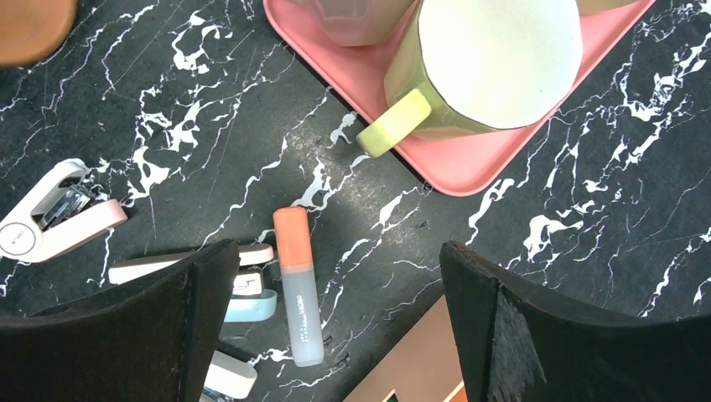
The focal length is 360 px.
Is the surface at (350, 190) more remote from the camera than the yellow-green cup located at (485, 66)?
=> yes
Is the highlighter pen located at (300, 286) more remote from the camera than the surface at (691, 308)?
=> no
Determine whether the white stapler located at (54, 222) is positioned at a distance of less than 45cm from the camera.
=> yes
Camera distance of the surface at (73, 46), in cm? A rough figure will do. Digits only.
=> 24
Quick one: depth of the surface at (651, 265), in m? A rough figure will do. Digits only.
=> 0.32
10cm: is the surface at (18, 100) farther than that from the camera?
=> yes
